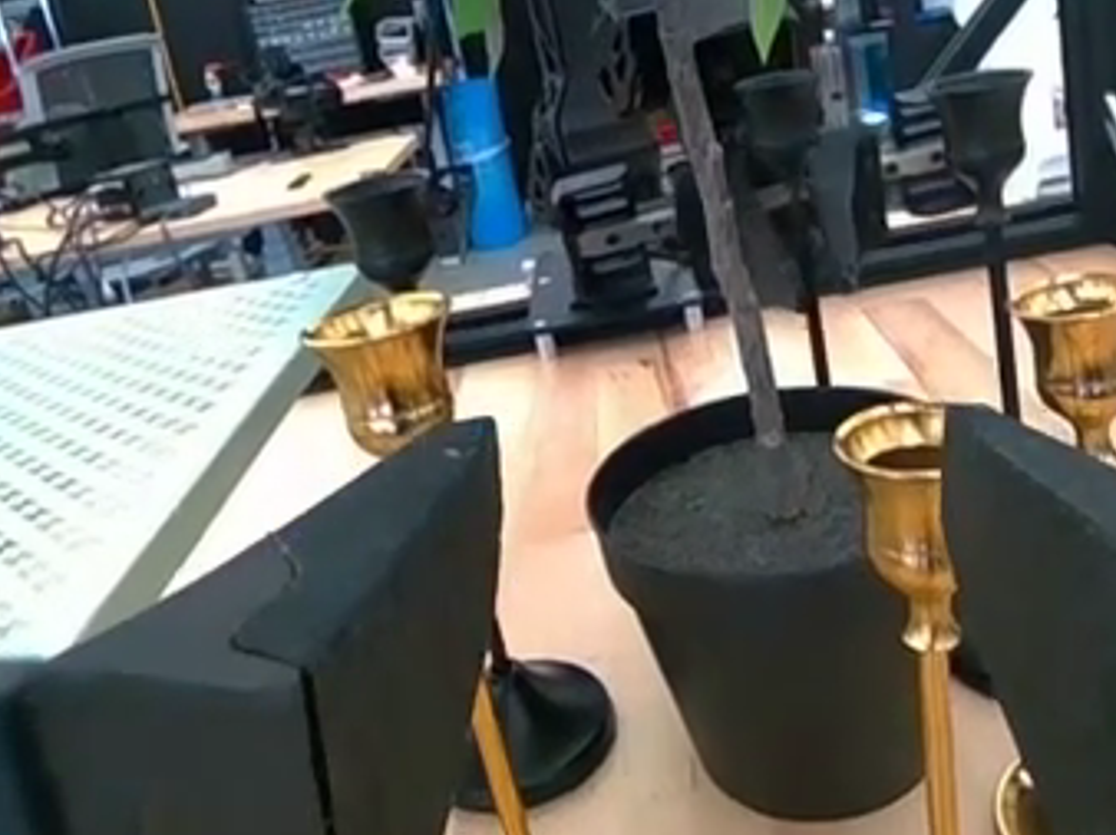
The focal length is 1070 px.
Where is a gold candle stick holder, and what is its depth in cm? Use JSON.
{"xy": [1074, 315], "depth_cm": 25.1}
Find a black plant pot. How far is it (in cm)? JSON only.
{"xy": [790, 671], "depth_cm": 29.2}
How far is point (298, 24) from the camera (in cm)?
468.5
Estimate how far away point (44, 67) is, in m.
2.836
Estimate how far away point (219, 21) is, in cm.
466.6
